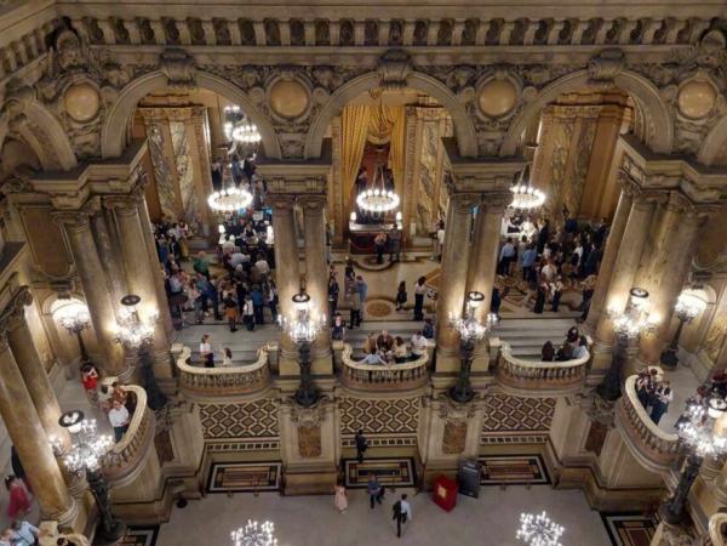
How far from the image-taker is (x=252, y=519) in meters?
13.7

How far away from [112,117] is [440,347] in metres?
7.09

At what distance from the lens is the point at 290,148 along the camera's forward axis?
10629 mm

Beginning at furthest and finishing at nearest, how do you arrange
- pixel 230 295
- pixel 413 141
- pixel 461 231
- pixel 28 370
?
pixel 413 141 > pixel 230 295 > pixel 461 231 > pixel 28 370

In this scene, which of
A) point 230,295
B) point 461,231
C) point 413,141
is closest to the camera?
point 461,231

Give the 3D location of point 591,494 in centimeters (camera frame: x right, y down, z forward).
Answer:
(483, 467, 1385)

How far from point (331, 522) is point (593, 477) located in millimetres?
5581

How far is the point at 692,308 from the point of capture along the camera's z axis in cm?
1258

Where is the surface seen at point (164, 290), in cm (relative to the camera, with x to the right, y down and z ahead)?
(-383, 34, 1262)

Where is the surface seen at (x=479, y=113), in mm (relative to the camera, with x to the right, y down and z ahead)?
(1837, -2530, 10415)

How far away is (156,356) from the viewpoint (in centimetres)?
1260

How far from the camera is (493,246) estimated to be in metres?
11.6

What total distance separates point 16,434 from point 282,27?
687 cm

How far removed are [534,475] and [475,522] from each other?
6.49 ft

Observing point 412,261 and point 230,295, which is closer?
point 230,295

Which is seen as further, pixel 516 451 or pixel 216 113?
pixel 216 113

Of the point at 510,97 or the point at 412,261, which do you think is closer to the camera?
the point at 510,97

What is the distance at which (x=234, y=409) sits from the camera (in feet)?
50.9

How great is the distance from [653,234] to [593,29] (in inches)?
151

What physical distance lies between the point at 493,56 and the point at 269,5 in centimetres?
341

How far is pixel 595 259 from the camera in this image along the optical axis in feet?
52.0

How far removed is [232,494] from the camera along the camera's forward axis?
1418 centimetres

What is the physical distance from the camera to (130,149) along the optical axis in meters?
10.8
